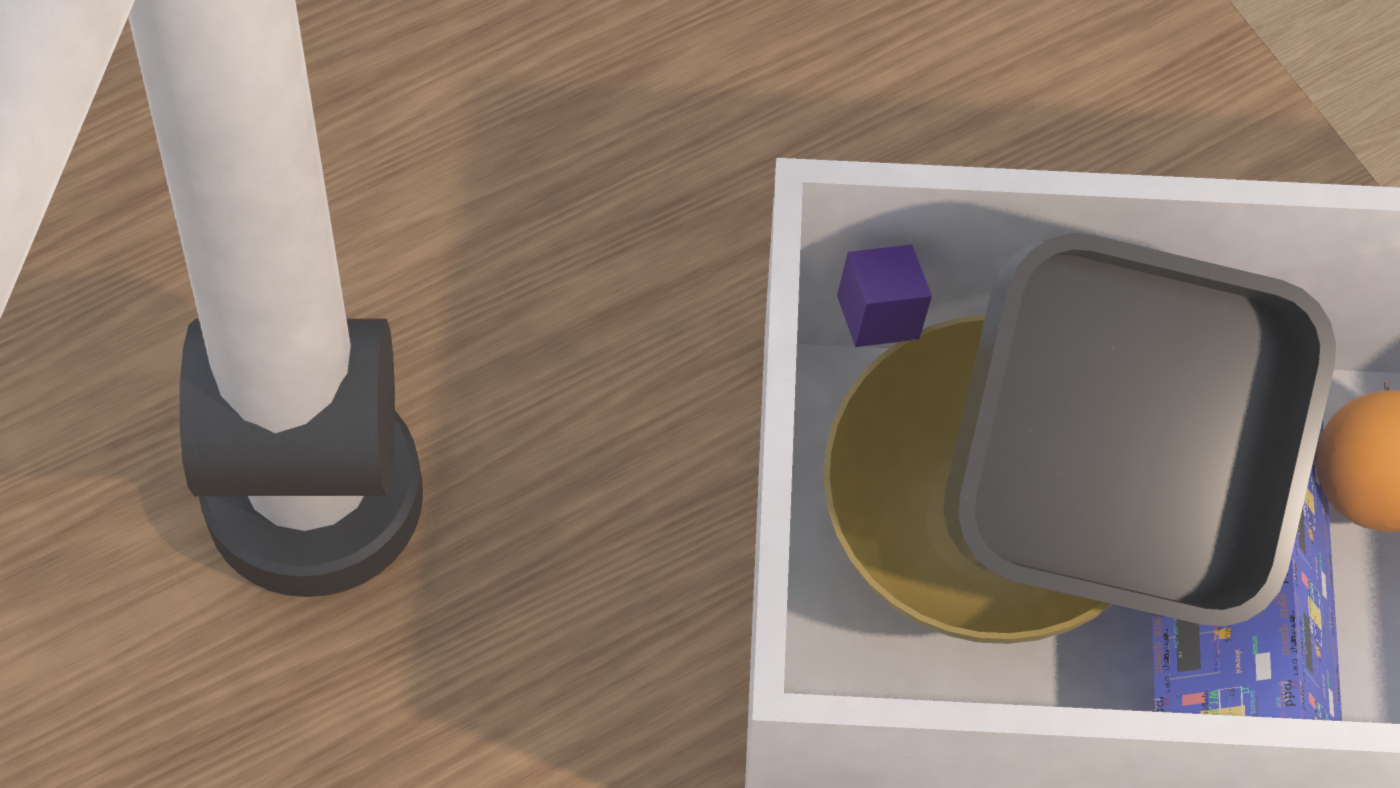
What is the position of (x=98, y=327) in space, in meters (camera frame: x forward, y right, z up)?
(1.516, -0.333, 0.037)

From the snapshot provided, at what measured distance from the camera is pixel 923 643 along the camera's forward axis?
4.694 ft

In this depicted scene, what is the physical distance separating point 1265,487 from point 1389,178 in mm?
1200

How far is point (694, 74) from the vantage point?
5.246 ft

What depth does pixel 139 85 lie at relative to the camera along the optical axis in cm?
159.1

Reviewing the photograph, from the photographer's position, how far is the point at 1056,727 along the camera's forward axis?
4.043ft

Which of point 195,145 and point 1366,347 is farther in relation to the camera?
point 1366,347

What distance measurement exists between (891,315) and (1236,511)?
0.197m

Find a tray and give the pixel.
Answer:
(1140, 428)

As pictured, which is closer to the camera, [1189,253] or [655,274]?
[1189,253]

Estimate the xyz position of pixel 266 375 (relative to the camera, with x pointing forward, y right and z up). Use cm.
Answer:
(129.1, -20.5, 0.9)

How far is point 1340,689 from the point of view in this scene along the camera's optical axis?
4.664 feet

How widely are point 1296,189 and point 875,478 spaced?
0.260 metres

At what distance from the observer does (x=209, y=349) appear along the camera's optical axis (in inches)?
51.28

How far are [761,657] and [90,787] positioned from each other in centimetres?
37.7

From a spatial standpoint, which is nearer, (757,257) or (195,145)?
(195,145)

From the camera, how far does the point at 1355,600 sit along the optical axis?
1.445 metres

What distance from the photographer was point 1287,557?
1301 mm
